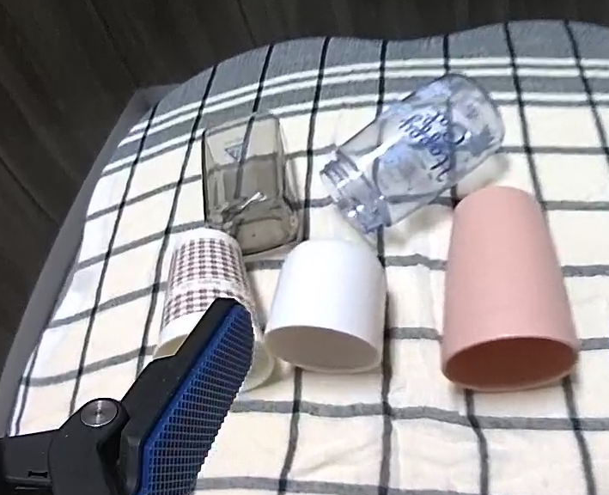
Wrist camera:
### How far would I have to move to get from the white cup at (330, 302) to the patterned paper cup at (204, 279) in a straight line, in inches? No need to be exact. Spell it out.
three inches

### I'd like the distance from the camera to the white cup at (330, 302). Measure in inches. No need to be exact. Spell it out.
eleven inches

### From this vantage point, how far off is the patterned paper cup at (204, 279), in inches? No need to be exact. Spell it out.
thirteen inches

